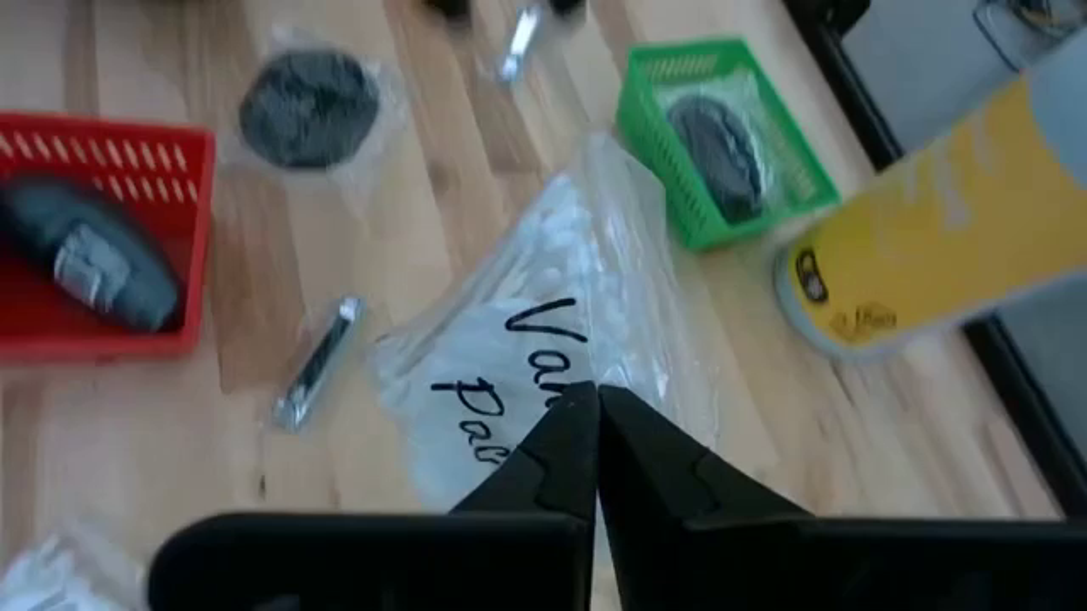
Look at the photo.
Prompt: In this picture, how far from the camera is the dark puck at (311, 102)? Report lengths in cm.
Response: Approximately 34.9 centimetres

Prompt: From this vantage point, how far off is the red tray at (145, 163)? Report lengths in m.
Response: Approximately 0.277 metres

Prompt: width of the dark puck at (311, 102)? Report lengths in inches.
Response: Approximately 3.3 inches

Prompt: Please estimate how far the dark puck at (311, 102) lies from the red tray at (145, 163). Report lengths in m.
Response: Approximately 0.107 metres

